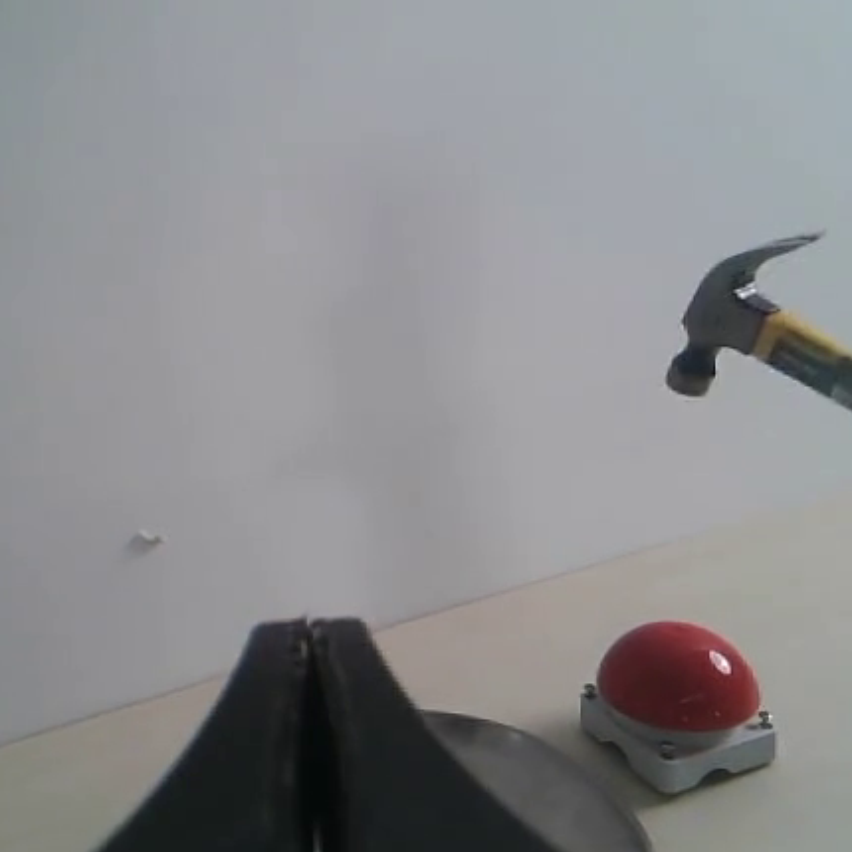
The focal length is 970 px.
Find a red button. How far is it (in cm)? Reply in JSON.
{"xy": [668, 674], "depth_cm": 56.6}
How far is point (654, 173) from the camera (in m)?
0.74
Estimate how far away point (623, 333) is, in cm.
77.0
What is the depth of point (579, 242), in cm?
73.2
